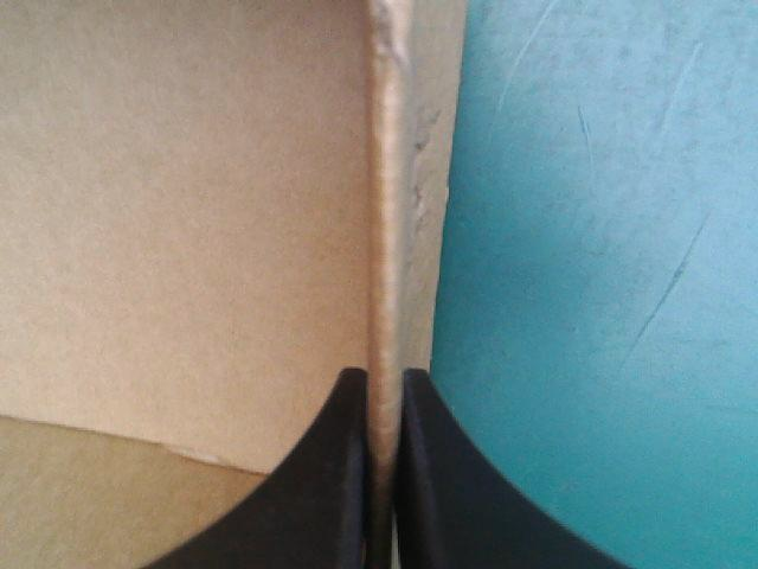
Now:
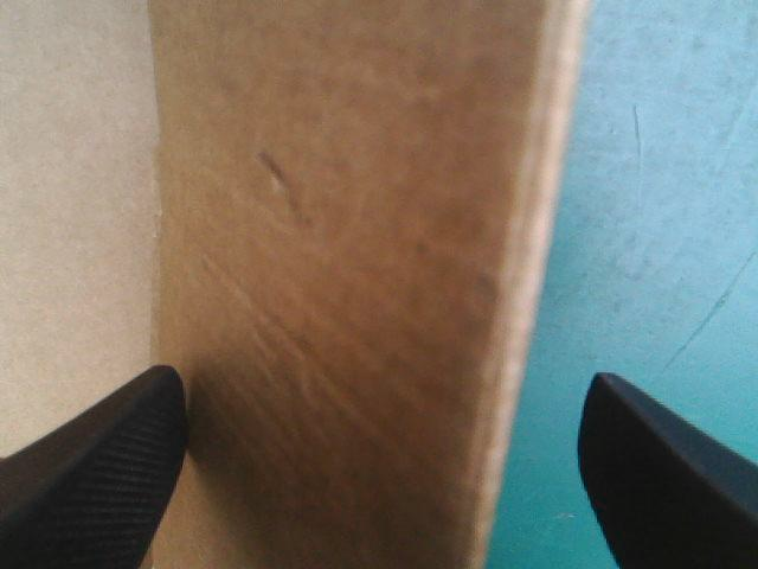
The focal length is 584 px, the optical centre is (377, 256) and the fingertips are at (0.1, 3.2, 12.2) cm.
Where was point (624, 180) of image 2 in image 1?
[578, 169]
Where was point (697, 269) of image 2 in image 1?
[652, 243]
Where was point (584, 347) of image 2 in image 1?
[562, 320]
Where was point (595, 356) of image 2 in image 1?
[573, 327]
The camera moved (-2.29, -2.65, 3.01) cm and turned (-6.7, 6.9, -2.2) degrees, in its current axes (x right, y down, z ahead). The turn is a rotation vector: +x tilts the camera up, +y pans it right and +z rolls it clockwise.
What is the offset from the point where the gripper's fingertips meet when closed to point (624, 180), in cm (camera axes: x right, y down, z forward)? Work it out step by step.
In image 1: (578, 169)
Lens distortion: small
Without the rotation = (578, 169) rotated by (6.7, -6.9, 2.2) degrees = (510, 108)
Disparity in x = 510 - 624 = -114 px
Pixels from centre = 510 - 377 = 133 px
Depth = (focal length * move right - pixels from centre * move ahead) / disparity = (584 * (-2.29) - 133 * 3.01) / (-114) = (-1337.36 - 400.33) / (-114) = -1737.69 / (-114) = 15.2 cm
Right of the camera = (x - centre x) * depth / focal length = (624 - 377) * 15.2 / 584 = 6.4 cm
Down from the camera = (y - centre y) * depth / focal length = (180 - 256) * 15.2 / 584 = -2.0 cm
From the fingertips = (right, down, depth) - fingertips = (6.4, -2.0, 15.2) - (0.1, 3.2, 12.2) = (6.3, -5.2, 3.0) cm
Between the fingers? no
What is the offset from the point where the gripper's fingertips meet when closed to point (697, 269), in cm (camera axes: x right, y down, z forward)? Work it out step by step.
In image 1: (652, 243)
Lens distortion: small
Without the rotation = (652, 243) rotated by (6.7, -6.9, 2.2) degrees = (574, 185)
Disparity in x = 574 - 697 = -123 px
Pixels from centre = 574 - 377 = 197 px
Depth = (focal length * move right - pixels from centre * move ahead) / disparity = (584 * (-2.29) - 197 * 3.01) / (-123) = (-1337.36 - 592.97) / (-123) = -1930.33 / (-123) = 15.7 cm
Right of the camera = (x - centre x) * depth / focal length = (697 - 377) * 15.7 / 584 = 8.6 cm
Down from the camera = (y - centre y) * depth / focal length = (269 - 256) * 15.7 / 584 = 0.3 cm
From the fingertips = (right, down, depth) - fingertips = (8.6, 0.3, 15.7) - (0.1, 3.2, 12.2) = (8.5, -2.9, 3.5) cm
Between the fingers? no
